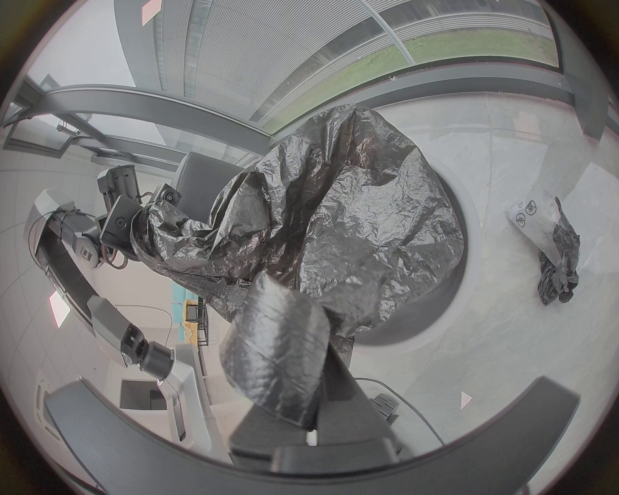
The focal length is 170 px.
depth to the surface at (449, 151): 274 millimeters
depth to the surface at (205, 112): 727 millimeters
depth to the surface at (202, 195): 306 millimeters
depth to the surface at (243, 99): 619 millimeters
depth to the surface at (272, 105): 646 millimeters
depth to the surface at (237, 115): 767 millimeters
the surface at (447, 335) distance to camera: 249 millimeters
